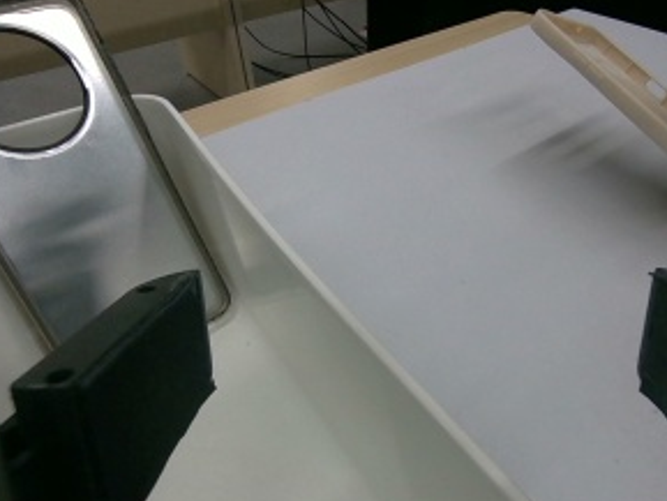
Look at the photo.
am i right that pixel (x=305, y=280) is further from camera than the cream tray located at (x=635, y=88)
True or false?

False.

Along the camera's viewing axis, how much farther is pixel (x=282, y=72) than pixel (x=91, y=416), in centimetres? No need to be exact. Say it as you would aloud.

One hundred ninety-eight centimetres.

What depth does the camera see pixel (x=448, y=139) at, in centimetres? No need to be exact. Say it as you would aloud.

Thirty-nine centimetres.

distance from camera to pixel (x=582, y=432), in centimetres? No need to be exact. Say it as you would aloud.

Twenty centimetres.

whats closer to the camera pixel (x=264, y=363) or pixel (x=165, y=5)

Pixel (x=264, y=363).

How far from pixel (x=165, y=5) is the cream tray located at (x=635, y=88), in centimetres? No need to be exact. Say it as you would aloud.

One hundred fifty-one centimetres.

